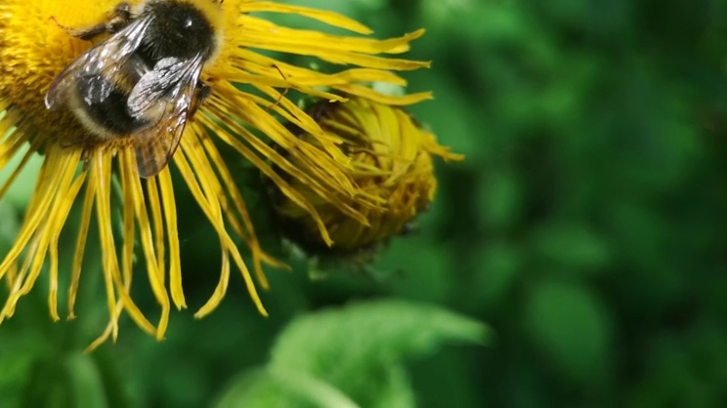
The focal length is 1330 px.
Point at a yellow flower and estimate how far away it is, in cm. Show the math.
Location: (371, 175)
Endpoints: (311, 252), (413, 118)
Span in the image = √((413 - 311)² + (252 - 118)²) = 168 px
True span ≈ 1.4 cm
Distance = focal length · true span / span in the image = 1330 · 1.4 / 168 = 11.1 cm
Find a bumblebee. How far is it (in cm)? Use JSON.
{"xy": [146, 72], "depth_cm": 11.4}
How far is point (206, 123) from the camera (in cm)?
11.8
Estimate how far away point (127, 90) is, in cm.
11.2
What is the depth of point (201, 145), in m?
0.12
